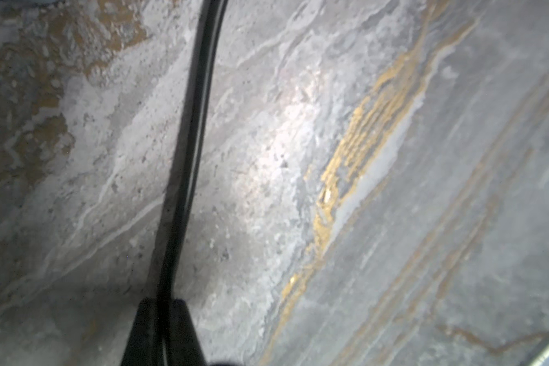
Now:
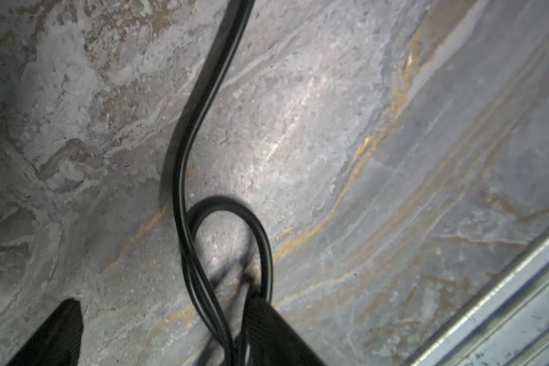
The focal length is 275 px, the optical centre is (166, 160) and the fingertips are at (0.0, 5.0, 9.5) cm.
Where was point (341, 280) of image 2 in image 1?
out of view
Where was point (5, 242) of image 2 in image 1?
out of view
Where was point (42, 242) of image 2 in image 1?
out of view
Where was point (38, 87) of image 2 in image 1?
out of view
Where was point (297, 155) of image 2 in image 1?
[215, 299]
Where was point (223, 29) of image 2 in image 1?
[106, 176]
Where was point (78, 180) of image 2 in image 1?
out of view
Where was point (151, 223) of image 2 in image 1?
out of view
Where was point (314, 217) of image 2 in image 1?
[245, 363]
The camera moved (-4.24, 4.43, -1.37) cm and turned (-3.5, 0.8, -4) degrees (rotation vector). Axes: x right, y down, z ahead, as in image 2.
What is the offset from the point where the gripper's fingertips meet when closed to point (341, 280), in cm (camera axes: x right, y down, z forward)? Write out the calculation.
Same point in image 1: out of view, so can't triangulate
Estimated depth ≈ 13.3 cm
Right of the camera ≈ 8.5 cm
Down from the camera ≈ 5.5 cm
From the fingertips = (right, down, depth) - fingertips = (8.5, 5.5, 13.3) - (0.0, 5.0, 9.5) = (8.5, 0.5, 3.8) cm
Between the fingers? no
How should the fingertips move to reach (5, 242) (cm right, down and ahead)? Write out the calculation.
Same point in image 1: out of view, so can't triangulate
Estimated depth ≈ 12.9 cm
Right of the camera ≈ -7.6 cm
Down from the camera ≈ 3.6 cm
From the fingertips = (right, down, depth) - fingertips = (-7.6, 3.6, 12.9) - (0.0, 5.0, 9.5) = (-7.6, -1.4, 3.4) cm
Between the fingers? no
